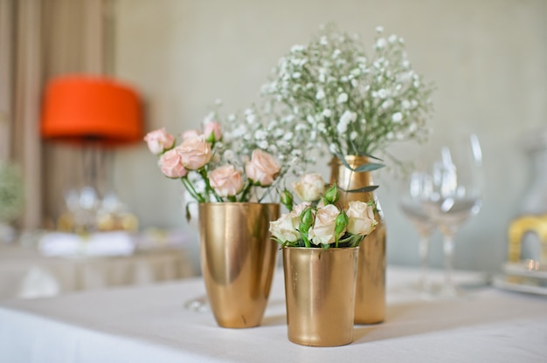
Input: If you measured the tall gold vase located at <367, 246> with a tape, what would you get along its longest side?
Output: Around 7.3 inches.
Input: How far should the jaws open to grab the stemmed glass located at <453, 195>?
Output: Around 3.3 inches.
Input: Checking: how far is the stemmed glass located at <453, 195> from the napkin located at <86, 244>?
Output: Around 35.7 inches.
